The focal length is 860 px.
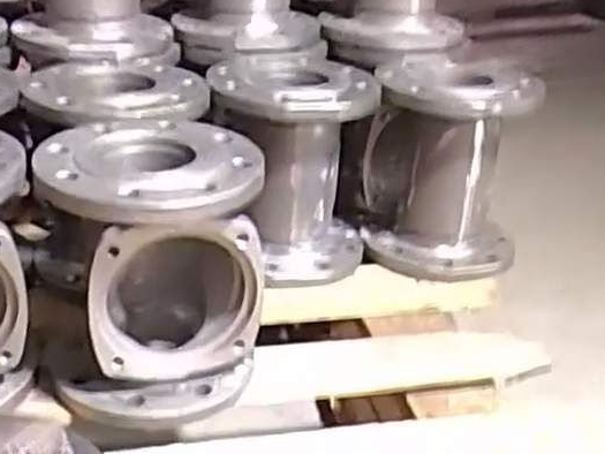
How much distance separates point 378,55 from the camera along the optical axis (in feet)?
3.314

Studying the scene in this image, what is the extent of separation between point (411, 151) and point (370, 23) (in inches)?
7.04

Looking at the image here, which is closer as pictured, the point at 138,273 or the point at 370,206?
the point at 138,273

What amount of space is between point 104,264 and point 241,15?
1.468 ft

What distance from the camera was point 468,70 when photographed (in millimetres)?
992

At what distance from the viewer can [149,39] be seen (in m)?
1.037

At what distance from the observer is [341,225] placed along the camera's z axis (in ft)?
3.479

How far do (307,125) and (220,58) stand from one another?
160mm

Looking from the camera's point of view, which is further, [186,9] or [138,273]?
[186,9]

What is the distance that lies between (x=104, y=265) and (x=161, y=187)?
0.265 ft

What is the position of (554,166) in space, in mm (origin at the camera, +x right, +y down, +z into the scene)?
(561, -134, 1920)

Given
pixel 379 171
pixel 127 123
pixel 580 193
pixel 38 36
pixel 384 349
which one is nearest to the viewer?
pixel 127 123

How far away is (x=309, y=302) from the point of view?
971mm

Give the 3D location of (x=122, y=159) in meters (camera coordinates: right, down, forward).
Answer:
(-0.157, -0.059, 0.741)

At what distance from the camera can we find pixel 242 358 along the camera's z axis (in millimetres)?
795

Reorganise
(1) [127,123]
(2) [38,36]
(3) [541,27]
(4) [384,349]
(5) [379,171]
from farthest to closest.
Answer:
(3) [541,27], (5) [379,171], (2) [38,36], (4) [384,349], (1) [127,123]

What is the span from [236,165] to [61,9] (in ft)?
1.681

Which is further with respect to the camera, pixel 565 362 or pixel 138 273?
pixel 565 362

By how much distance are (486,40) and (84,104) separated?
1.528 meters

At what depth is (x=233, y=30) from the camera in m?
1.048

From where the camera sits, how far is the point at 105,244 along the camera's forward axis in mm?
684

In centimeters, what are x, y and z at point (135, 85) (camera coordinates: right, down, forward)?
(-17.9, -15.2, 91.4)

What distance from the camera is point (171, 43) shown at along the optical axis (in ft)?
3.470
